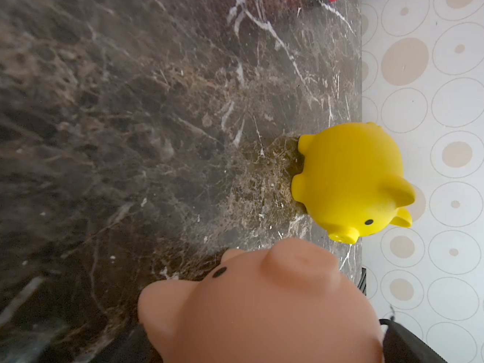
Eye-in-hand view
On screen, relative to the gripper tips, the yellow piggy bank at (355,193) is higher.
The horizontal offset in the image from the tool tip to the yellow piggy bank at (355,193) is 0.082 m to the right.
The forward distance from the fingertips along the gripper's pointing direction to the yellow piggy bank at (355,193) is 0.135 m.
